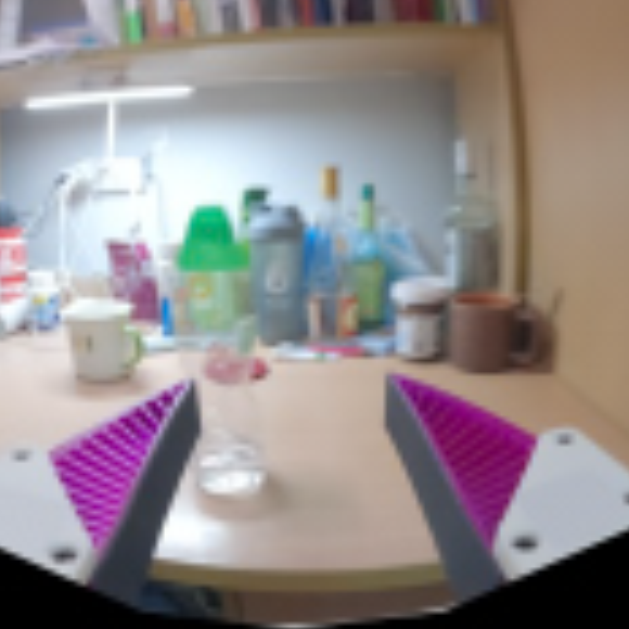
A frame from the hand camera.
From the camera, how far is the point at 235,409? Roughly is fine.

352 mm

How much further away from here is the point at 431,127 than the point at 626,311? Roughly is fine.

535 mm

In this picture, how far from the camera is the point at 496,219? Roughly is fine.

678 mm

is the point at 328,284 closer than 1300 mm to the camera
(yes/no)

Yes

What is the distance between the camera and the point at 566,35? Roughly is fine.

418 mm

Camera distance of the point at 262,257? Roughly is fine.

709 mm

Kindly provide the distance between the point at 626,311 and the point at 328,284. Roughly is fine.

444 mm

